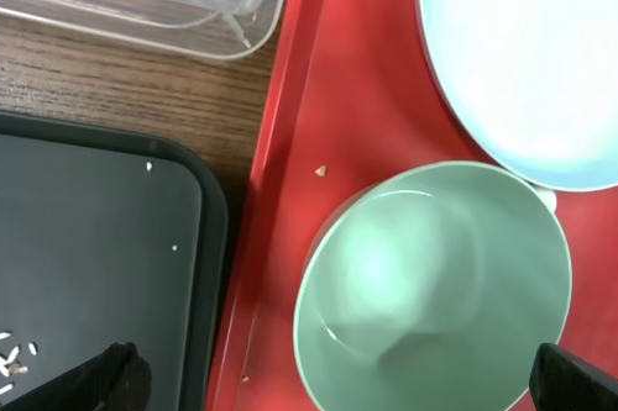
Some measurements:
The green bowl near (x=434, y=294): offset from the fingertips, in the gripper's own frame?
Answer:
4.9 cm to the right, 5.2 cm down, 9.9 cm forward
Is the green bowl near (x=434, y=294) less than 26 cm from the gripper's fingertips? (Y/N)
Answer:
Y
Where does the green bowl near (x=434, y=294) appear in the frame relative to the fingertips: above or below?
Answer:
above
